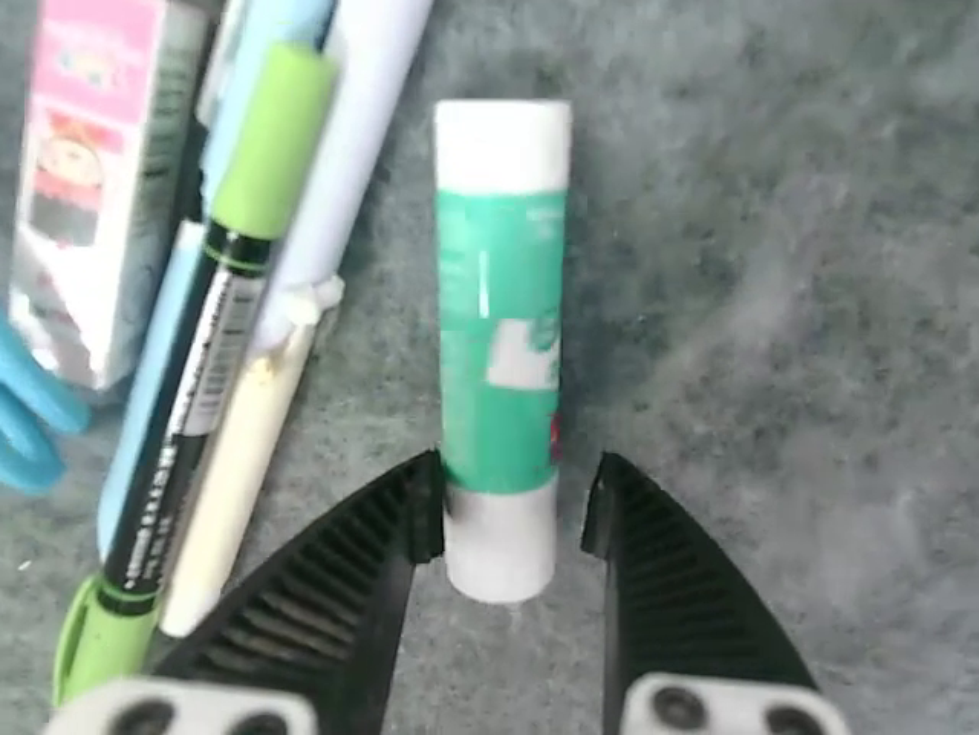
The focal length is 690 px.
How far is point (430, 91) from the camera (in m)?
0.108
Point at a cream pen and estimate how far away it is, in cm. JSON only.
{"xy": [372, 52], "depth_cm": 9.7}
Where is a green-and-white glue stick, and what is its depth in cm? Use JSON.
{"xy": [500, 149], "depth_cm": 9.2}
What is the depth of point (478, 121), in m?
0.091
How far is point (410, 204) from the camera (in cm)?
11.4
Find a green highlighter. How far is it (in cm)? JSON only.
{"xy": [113, 611], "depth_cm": 12.1}
